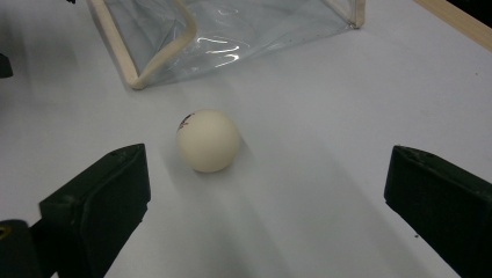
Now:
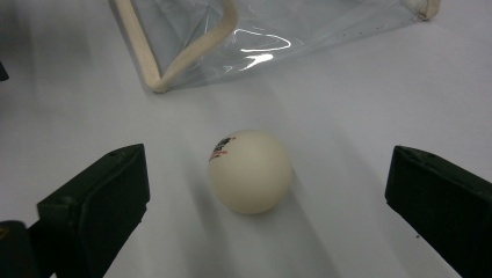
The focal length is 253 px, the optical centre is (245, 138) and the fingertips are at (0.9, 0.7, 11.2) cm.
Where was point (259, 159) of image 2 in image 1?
[214, 128]
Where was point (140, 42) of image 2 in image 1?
[121, 50]
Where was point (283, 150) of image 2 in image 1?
[232, 122]
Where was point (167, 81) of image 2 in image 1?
[144, 80]
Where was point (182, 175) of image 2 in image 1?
[158, 150]
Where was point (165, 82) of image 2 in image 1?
[142, 81]
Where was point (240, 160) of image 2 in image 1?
[199, 128]
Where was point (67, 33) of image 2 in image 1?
[57, 43]
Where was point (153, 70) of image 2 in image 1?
[132, 71]
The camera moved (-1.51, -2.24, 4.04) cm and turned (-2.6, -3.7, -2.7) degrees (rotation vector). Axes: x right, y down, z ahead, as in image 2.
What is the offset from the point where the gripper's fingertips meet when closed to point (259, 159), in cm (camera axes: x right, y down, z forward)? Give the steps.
Match in image 1: (214, 128)
Lens distortion: small
With the camera's turn undone = (214, 128) rotated by (2.6, 3.7, 2.7) degrees = (231, 116)
Disparity in y = 116 − 159 = -43 px
Pixels from centre = 116 − 138 = -22 px
Depth = (focal length × move down − pixels from centre × move ahead) ÷ disparity = (253 × (-2.24) − (-22) × 4.04) ÷ (-43) = (-566.72 − (-88.88)) ÷ (-43) = -477.84 ÷ (-43) = 11.1 cm
Right of the camera = (x − centre x) × depth ÷ focal length = (259 − 245) × 11.1 ÷ 253 = 0.6 cm
Down from the camera = (y − centre y) × depth ÷ focal length = (159 − 138) × 11.1 ÷ 253 = 0.9 cm
Offset = (right, down, depth) − fingertips = (0.6, 0.9, 11.1) − (0.9, 0.7, 11.2) = (-0.3, 0.2, -0.1) cm
Between the fingers? yes
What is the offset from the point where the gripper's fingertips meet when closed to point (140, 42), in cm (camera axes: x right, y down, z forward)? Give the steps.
Match in image 1: (121, 50)
Lens distortion: small
With the camera's turn undone = (121, 50) rotated by (2.6, 3.7, 2.7) degrees = (143, 34)
Disparity in y = 34 − 42 = -8 px, too small to triangulate
Estimated depth ≈ 18.0 cm
Right of the camera = (x − centre x) × depth ÷ focal length = (140 − 245) × 18.0 ÷ 253 = -7.5 cm
Down from the camera = (y − centre y) × depth ÷ focal length = (42 − 138) × 18.0 ÷ 253 = -6.8 cm
Offset = (right, down, depth) − fingertips = (-7.5, -6.8, 18.0) − (0.9, 0.7, 11.2) = (-8.4, -7.5, 6.8) cm
Between the fingers? no
